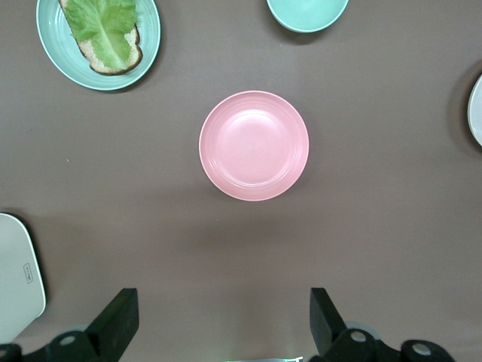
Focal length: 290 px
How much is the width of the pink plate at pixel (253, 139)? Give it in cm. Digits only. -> 19.6
